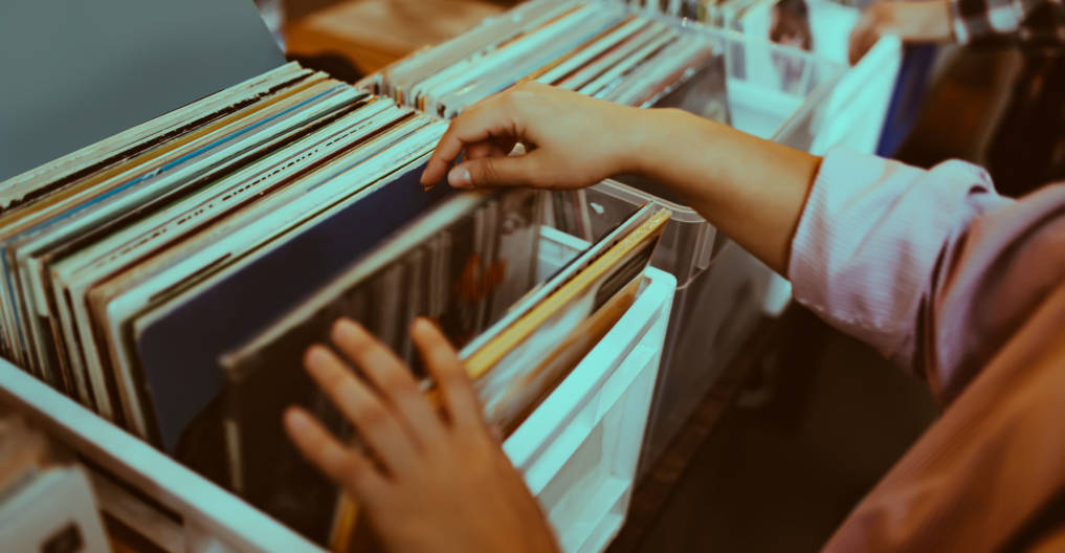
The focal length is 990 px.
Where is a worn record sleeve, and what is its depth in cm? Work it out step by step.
Location: (261, 299)
Endpoints: (148, 385), (423, 167)
Span in the image = sqrt((423 - 148)^2 + (385 - 167)^2) = 351 px
Real span ≈ 27.0 cm
Distance from the camera = focal length * real span / span in the image = 990 * 27.0 / 351 = 76.2 cm
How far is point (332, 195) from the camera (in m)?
0.819
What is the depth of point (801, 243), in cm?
95.7
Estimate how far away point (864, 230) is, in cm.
93.4
